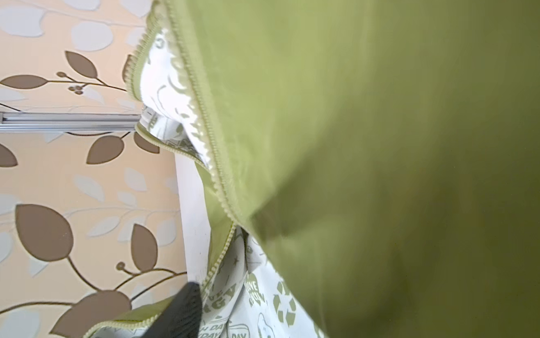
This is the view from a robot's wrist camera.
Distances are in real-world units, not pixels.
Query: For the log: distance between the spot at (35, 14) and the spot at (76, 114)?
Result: ~28.8 centimetres
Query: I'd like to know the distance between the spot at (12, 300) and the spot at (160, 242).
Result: ~27.0 centimetres
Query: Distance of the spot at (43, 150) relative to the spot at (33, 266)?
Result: ~25.6 centimetres
